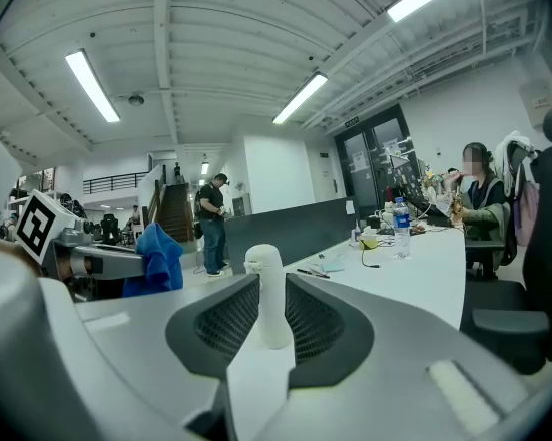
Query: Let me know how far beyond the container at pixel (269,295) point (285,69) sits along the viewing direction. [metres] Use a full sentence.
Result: The depth of point (285,69) exceeds that of the container at pixel (269,295) by 1.28 m.
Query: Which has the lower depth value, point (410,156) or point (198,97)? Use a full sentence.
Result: Of the two, point (410,156) and point (198,97), the one nearest the camera is point (198,97).
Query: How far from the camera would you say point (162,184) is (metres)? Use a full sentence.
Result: Point (162,184) has a depth from the camera of 4.68 m.
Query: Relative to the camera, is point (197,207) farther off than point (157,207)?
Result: No
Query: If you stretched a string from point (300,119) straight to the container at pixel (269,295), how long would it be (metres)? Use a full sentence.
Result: The estimated distance from the container at pixel (269,295) to point (300,119) is 3.70 m.
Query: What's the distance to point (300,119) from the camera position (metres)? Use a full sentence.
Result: Looking through the camera, point (300,119) is about 2.99 m away.
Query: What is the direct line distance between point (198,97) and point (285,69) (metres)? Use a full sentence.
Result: Point (285,69) lies at a distance from point (198,97) of about 1.41 m.
